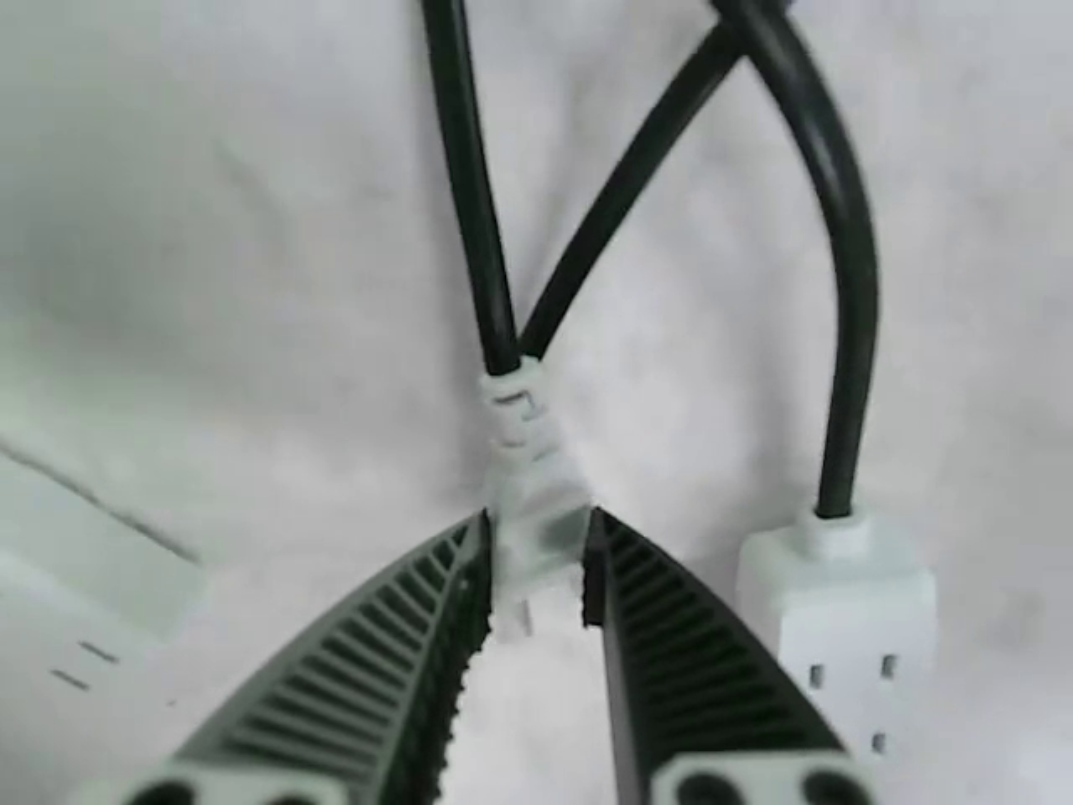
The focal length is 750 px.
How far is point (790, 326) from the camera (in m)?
0.12
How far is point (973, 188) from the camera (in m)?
0.11
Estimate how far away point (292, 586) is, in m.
0.16
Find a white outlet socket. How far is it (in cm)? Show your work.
Pixel: (839, 594)
Endpoints: (785, 528), (913, 686)
Size in pixels = √((913 − 785)² + (686 − 528)²) = 203 px
Real size ≈ 3.5 cm
Distance from the camera = focal length × real size ÷ size in pixels = 750 × 3.5 ÷ 203 = 12.9 cm
